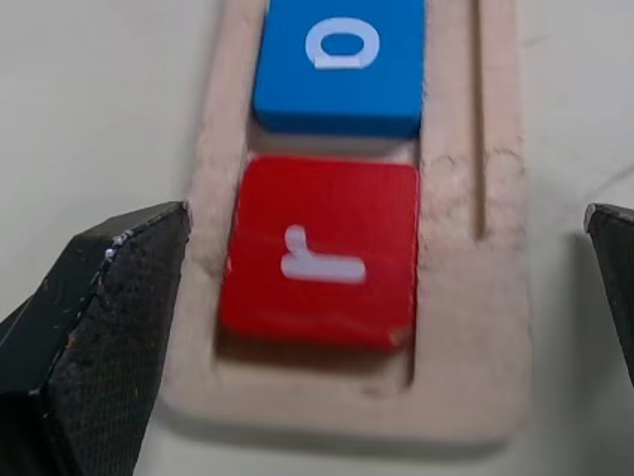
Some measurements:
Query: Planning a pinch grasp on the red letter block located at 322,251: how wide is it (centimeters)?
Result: Maybe 3.1 centimeters.
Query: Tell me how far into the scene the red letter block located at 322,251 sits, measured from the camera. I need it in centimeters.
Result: 9.7 centimeters.
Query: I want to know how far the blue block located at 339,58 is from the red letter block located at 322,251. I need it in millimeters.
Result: It comes to 38 millimeters.
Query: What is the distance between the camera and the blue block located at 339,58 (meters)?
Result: 0.112 meters.
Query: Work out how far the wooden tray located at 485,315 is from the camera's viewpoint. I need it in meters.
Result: About 0.096 meters from the camera.
